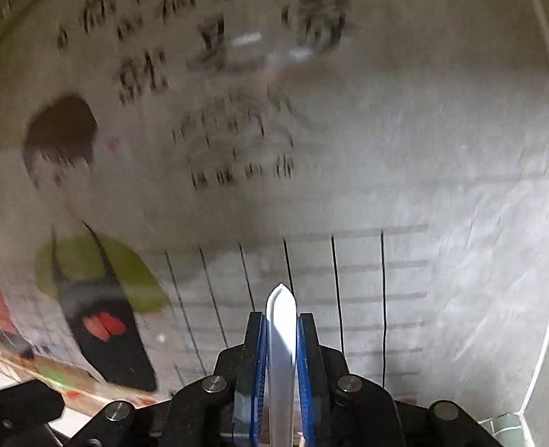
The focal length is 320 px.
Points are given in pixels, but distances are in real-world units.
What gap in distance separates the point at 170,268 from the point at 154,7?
0.264 meters

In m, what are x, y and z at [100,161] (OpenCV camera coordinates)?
(-0.184, -0.067, 0.297)

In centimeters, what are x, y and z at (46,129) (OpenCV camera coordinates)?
(-28.3, -12.1, 30.8)

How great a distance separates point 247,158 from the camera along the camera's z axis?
258 mm

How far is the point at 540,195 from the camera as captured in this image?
20.0 cm

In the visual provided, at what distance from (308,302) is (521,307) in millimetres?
211

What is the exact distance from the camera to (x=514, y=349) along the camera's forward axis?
237 mm

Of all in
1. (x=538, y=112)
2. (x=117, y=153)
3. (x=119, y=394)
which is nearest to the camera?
(x=538, y=112)

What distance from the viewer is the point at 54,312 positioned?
39.7 cm

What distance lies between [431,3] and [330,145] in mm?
151

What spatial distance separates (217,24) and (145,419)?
27.8 cm

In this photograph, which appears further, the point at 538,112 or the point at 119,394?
the point at 119,394

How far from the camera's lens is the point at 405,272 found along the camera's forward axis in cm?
25.0

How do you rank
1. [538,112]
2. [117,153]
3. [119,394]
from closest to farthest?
1. [538,112]
2. [117,153]
3. [119,394]

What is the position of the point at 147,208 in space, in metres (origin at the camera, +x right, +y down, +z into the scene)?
(-0.125, -0.016, 0.296)

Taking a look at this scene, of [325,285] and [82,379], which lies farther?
[82,379]

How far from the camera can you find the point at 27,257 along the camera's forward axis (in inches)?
15.09

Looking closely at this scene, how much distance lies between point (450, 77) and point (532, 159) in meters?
0.098

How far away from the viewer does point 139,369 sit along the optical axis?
37.1cm

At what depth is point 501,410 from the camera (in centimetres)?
25.6

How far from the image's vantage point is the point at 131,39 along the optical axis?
9.95 inches

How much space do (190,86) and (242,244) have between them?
0.148m
